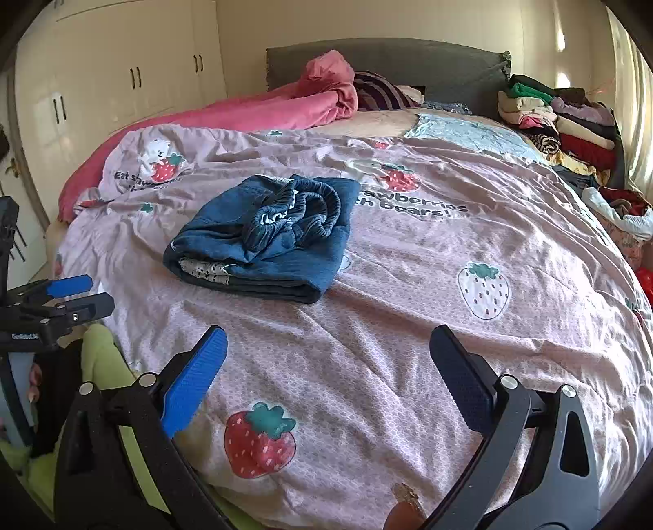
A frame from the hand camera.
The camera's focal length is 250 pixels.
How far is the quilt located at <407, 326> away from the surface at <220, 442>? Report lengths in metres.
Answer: 0.18 metres
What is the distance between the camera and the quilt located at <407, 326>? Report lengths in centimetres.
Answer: 19 centimetres
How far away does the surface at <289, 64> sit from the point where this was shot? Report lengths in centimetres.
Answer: 176 centimetres
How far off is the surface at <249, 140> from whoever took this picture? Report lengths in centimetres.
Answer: 62 centimetres
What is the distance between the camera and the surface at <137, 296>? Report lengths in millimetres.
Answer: 244 millimetres
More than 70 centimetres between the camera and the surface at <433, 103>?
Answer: yes
